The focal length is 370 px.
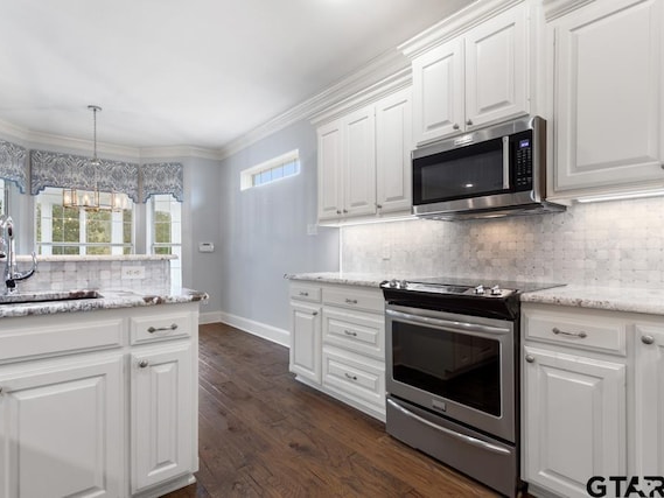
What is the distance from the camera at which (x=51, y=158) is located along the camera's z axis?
16.6 feet

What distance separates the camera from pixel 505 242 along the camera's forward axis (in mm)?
2367

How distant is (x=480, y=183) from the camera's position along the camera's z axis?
2.07 meters

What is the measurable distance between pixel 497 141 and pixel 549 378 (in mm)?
1184

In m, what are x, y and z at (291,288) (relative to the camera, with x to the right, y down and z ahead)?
(-0.35, 0.34, 3.19)

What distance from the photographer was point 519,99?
1.92m

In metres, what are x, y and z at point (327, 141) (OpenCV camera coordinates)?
(-0.04, -0.94, 3.25)

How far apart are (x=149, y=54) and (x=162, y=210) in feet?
10.4

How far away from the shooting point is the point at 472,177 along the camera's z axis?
2.10m

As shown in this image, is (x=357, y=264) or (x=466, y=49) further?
(x=357, y=264)

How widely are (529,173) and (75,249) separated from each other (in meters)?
5.91

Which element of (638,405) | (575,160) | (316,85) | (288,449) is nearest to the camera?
(638,405)

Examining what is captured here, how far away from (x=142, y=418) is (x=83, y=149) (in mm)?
5195

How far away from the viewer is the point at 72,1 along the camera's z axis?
2.37 metres

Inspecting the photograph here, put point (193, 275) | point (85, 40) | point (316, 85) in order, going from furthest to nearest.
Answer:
1. point (193, 275)
2. point (316, 85)
3. point (85, 40)

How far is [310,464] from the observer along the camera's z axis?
6.48 feet

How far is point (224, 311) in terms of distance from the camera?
18.8ft

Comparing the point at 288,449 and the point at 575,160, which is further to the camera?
the point at 288,449

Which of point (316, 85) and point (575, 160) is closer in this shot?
point (575, 160)

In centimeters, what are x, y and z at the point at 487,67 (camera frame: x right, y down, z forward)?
(86, -101, 205)

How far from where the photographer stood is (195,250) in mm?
5620

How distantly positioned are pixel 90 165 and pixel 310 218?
12.2 ft

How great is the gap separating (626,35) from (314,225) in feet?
9.12
